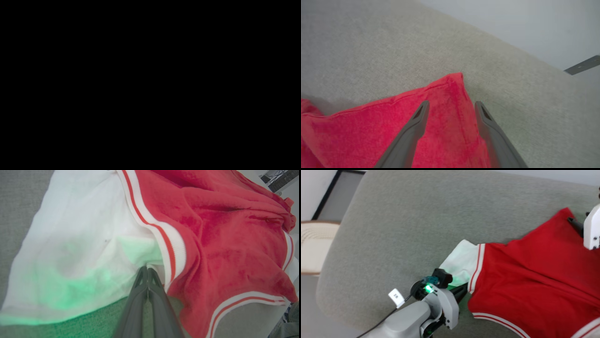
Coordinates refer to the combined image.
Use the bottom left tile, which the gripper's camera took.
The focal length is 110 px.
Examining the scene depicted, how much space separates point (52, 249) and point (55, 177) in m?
0.072

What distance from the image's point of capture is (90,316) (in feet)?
0.283

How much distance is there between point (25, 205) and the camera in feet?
0.289

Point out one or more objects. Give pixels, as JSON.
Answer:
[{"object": "fabric", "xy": [143, 251]}]

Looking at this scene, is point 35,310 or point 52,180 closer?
point 35,310

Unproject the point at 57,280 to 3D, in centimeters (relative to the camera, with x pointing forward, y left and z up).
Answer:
(9.2, 7.6, -1.8)

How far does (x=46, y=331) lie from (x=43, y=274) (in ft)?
0.142

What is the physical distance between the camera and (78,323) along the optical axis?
0.278ft

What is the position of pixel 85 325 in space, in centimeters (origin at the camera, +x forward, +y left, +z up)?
(8.4, 4.8, -5.0)

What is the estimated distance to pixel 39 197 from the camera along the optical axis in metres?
0.094

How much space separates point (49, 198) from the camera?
95 mm

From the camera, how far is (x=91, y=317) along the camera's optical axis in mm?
86

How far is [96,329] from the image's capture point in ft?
0.282

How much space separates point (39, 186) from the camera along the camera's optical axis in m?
0.097
